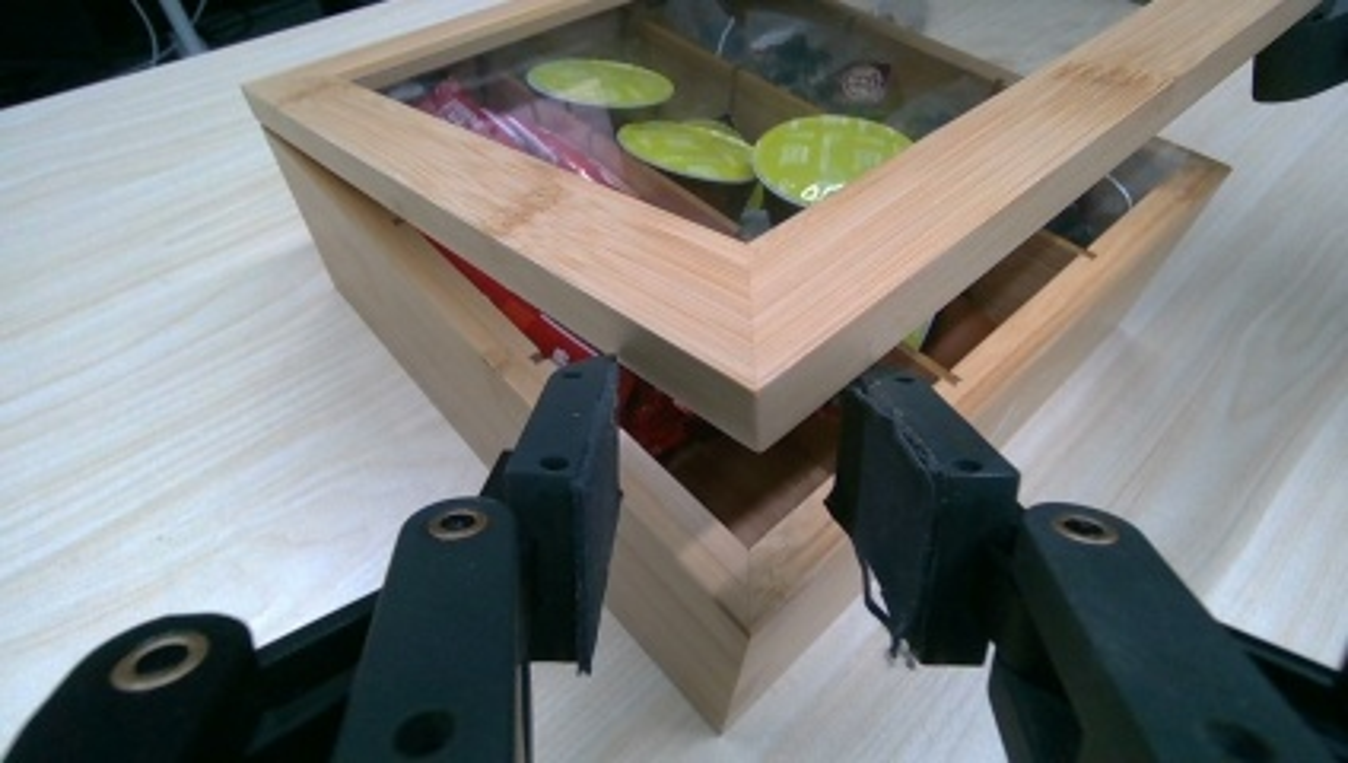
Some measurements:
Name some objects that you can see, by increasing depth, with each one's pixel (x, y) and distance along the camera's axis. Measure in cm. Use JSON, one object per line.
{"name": "wooden box", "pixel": [1047, 205], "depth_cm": 14.1}
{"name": "red snack packet", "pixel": [449, 100], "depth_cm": 23.0}

